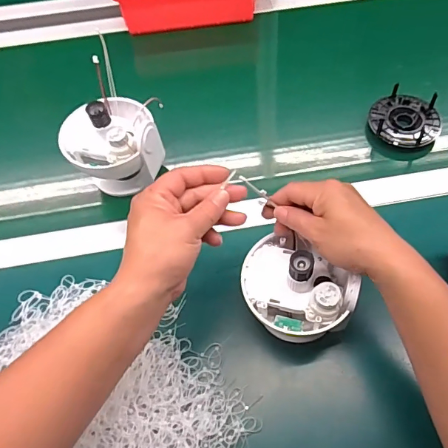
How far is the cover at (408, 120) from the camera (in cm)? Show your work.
Opposite edges: (366, 122), (441, 122)
True span ≈ 11.1 cm
Span in pixels = 441 - 366 = 75 px
Focal length ≈ 410 px
Distance = focal length · true span / span in pixels = 410 · 11.1 / 75 = 60.7 cm
